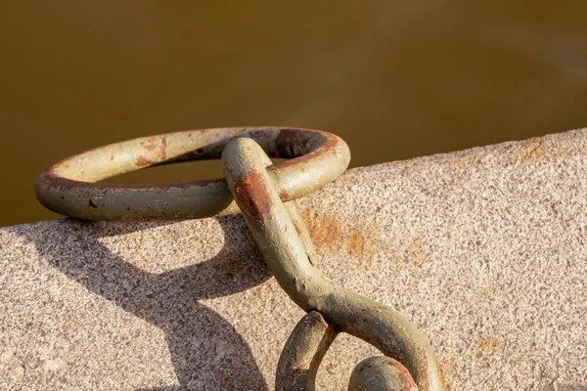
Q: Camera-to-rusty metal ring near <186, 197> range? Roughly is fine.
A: 0.55 metres or so.
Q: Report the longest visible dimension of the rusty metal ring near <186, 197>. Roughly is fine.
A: I'd guess 0.15 metres.
